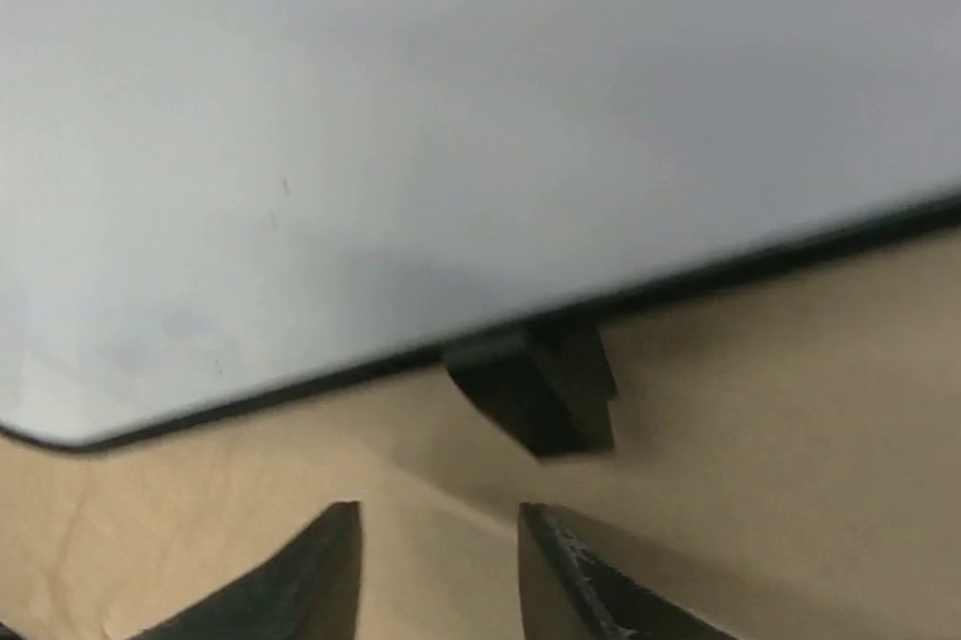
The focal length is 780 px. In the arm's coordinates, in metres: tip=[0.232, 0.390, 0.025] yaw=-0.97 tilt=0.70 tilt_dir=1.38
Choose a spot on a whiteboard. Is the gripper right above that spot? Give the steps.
Whiteboard: at (147, 180)
Where the gripper would land: (471, 497)
Error right in the image ≈ -0.022 m
Error up in the image ≈ 0.066 m
Image right, in the arm's axes = (cos(yaw), sin(yaw)) = (cos(-0.97), sin(-0.97)) = (0.565, -0.825)
Image up, in the arm's axes = (-sin(yaw), cos(yaw)) = (0.825, 0.565)
Move = error right × image right + error up × image up = -0.022 × (0.565, -0.825) + 0.066 × (0.825, 0.565) = (0.042, 0.055) m
New position = tip + move = (0.232, 0.390) + (0.042, 0.055) = (0.274, 0.445) m
Length of the move = √(0.042² + 0.055²) = 0.069 m
Lined up (within 0.02 m)? 0.069 ≥ 0.02, so no
